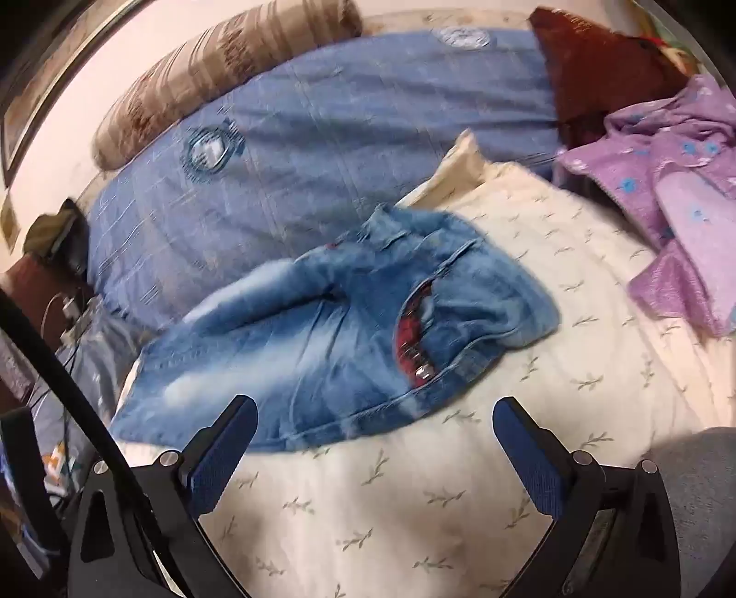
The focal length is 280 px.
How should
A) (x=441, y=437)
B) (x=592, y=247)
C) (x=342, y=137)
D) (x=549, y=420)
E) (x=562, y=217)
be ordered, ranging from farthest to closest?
(x=342, y=137), (x=562, y=217), (x=592, y=247), (x=441, y=437), (x=549, y=420)

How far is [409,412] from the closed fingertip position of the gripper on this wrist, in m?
0.078

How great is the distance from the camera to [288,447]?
0.211m

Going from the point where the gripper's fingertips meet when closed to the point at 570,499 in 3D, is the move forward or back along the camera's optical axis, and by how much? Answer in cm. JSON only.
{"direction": "back", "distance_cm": 7.9}

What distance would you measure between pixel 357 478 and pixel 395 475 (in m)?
0.029

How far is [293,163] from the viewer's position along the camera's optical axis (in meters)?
0.466

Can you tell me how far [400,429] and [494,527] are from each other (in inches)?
4.05

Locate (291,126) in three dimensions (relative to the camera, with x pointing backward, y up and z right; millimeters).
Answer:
(-439, 361, -154)

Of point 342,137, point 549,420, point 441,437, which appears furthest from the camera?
point 342,137

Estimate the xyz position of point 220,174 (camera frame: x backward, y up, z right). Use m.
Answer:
(-0.475, 0.292, -0.316)

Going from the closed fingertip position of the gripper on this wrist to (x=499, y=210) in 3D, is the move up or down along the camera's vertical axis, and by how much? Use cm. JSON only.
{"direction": "up", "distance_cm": 19.8}

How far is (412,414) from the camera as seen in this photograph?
0.640 ft

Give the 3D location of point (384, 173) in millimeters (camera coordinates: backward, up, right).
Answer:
(-463, 254, 23)

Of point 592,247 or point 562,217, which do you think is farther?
point 562,217

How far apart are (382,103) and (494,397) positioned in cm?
52.4

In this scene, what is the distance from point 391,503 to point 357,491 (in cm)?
2.9

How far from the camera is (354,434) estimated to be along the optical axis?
0.202 metres

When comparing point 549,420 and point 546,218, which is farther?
point 546,218

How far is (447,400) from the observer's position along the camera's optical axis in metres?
0.203

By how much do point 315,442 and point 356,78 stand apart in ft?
1.988

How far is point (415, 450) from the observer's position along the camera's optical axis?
7.22 inches

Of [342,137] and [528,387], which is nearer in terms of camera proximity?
[528,387]

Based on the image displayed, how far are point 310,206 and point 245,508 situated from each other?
476 mm

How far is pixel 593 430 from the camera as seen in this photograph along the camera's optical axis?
13.2 centimetres

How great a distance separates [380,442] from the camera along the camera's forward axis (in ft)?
0.651

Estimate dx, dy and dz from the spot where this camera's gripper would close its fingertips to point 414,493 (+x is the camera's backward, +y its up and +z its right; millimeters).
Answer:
(-29, -82, 27)

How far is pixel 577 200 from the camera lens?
1.090ft
